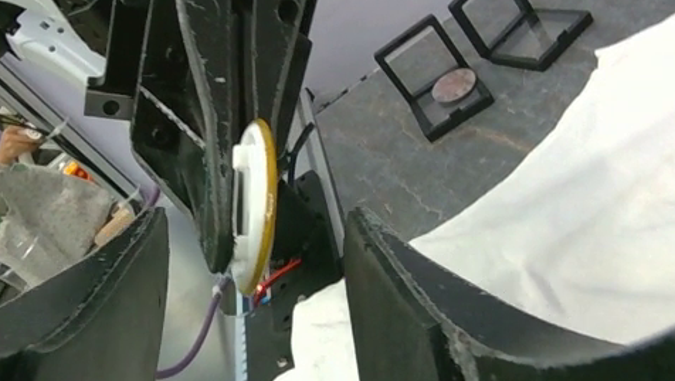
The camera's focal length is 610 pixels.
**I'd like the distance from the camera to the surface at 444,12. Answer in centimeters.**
Roughly 81.4 cm

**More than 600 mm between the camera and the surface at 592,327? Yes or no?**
No

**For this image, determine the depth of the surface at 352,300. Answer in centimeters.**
Roughly 13.5 cm

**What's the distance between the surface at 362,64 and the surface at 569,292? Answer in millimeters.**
Roughly 516 mm

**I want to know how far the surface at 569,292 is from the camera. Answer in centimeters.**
Roughly 38.7 cm

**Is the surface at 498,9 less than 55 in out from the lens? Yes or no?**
Yes

